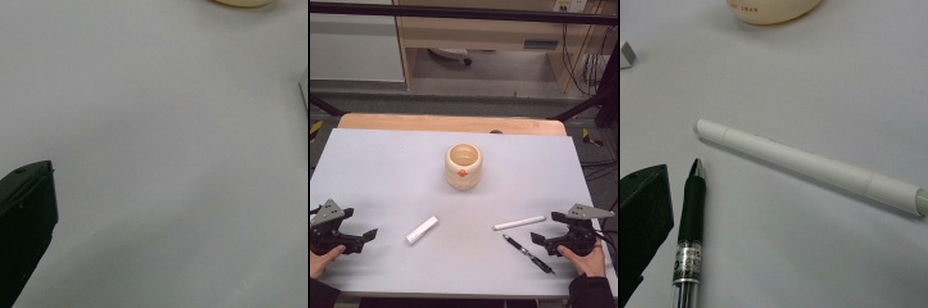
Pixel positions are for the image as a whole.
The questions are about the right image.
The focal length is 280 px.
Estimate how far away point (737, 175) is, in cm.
16.5
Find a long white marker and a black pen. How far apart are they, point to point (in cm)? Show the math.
Long white marker: pixel (810, 166), depth ≈ 14.8 cm
Black pen: pixel (689, 226), depth ≈ 13.8 cm
Difference in the image plane ≈ 6.8 cm
Depth difference = 14.8 − 13.8 = 1.0 cm
Distance = √(difference in the image plane² + depth difference²) = √(6.8² + 1.0²) = 6.9 cm
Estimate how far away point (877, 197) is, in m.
0.132
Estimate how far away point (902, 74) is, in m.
0.189
